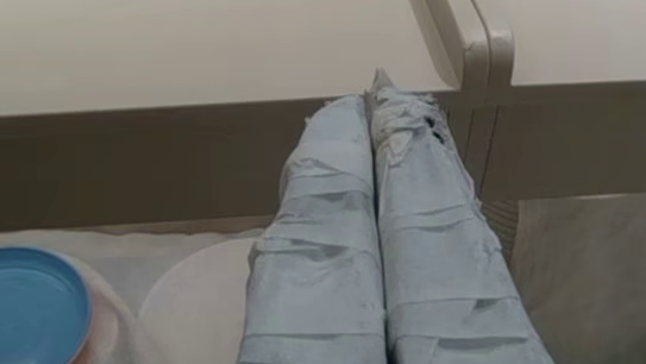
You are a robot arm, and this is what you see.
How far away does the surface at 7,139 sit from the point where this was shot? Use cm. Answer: around 43.0 cm
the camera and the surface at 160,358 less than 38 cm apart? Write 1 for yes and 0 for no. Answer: 0
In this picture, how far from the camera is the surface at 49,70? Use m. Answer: around 0.450 m
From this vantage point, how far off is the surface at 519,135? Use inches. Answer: around 18.7 in
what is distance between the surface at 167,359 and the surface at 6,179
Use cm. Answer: around 39.6 cm
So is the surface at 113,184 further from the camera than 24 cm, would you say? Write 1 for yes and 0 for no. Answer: 1
